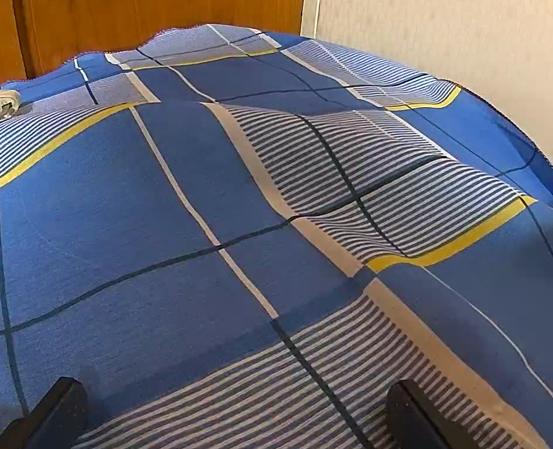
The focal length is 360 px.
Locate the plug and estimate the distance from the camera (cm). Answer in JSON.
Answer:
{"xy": [0, 105], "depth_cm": 22.3}

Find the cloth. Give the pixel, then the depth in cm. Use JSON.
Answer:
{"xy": [185, 217], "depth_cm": 16.5}

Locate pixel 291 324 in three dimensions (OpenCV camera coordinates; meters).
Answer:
(0.006, 0.036, 0.126)

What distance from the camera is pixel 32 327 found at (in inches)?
4.36

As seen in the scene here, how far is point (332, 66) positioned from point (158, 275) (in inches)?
12.56

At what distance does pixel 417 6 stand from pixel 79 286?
0.457 meters

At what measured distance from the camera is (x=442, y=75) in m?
0.379

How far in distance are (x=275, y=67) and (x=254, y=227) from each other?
0.239 meters

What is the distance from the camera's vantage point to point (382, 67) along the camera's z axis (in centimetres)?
36.8

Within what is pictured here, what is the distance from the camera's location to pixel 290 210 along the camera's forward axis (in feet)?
0.578

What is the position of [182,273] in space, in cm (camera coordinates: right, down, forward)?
(-3.8, 1.9, 14.0)

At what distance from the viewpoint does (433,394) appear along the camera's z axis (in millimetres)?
99

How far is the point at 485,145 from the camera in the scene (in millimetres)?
285

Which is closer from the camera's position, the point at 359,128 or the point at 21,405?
the point at 21,405

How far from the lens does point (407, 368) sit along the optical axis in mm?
110

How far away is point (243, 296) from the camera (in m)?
0.135

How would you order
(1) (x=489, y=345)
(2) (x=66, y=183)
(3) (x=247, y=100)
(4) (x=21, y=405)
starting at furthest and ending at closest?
(3) (x=247, y=100) > (2) (x=66, y=183) > (1) (x=489, y=345) > (4) (x=21, y=405)

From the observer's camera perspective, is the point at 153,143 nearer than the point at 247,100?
Yes

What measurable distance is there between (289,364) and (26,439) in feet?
0.277
